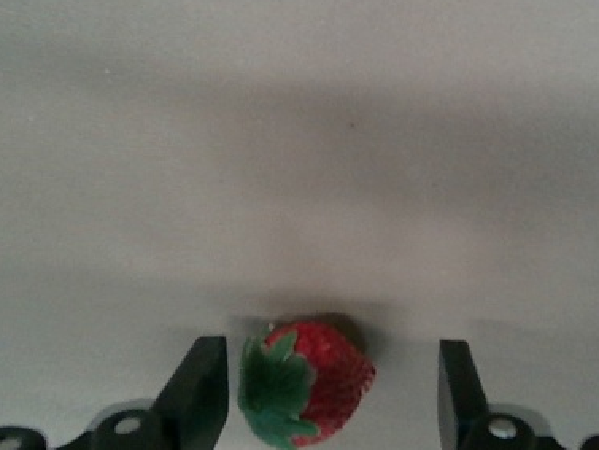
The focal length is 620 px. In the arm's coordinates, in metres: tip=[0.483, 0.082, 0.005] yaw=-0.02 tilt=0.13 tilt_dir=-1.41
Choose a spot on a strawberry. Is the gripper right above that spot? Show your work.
Strawberry: pixel (305, 379)
Where the gripper would land: (335, 371)
Gap right in the image ≈ -0.007 m
Gap up in the image ≈ 0.006 m
Image right, in the arm's axes = (cos(yaw), sin(yaw)) = (cos(-0.02), sin(-0.02)) = (1.000, -0.020)
Image up, in the arm's axes = (-sin(yaw), cos(yaw)) = (0.020, 1.000)
Move = gap right * image right + gap up * image up = -0.007 * (1.000, -0.020) + 0.006 * (0.020, 1.000) = (-0.007, 0.006) m
Goal = tip + move = (0.483, 0.082) + (-0.007, 0.006) = (0.476, 0.088) m
Distance to move = sqrt((-0.007)^2 + 0.006^2) = 0.009 m
Lined up (within 0.02 m)? 0.009 < 0.02, so yes
